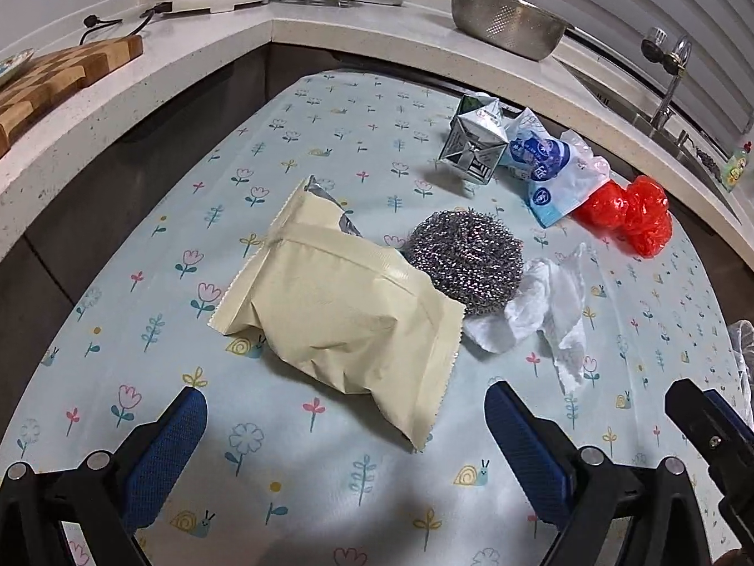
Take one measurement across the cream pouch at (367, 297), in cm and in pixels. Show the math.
True size ≈ 6.7 cm
Endpoints: (318, 381), (395, 250)
Size in the image = √((395 − 318)² + (381 − 250)²) = 152 px
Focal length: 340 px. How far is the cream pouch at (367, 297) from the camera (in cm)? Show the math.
Distance from the camera = focal length × true size ÷ size in the image = 340 × 6.7 ÷ 152 = 15.0 cm
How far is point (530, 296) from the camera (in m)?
0.184
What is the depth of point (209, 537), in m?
0.114
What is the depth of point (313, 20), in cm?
38.3
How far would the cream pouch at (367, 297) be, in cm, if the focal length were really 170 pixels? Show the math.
Distance from the camera = focal length × true size ÷ size in the image = 170 × 6.7 ÷ 152 = 7.5 cm
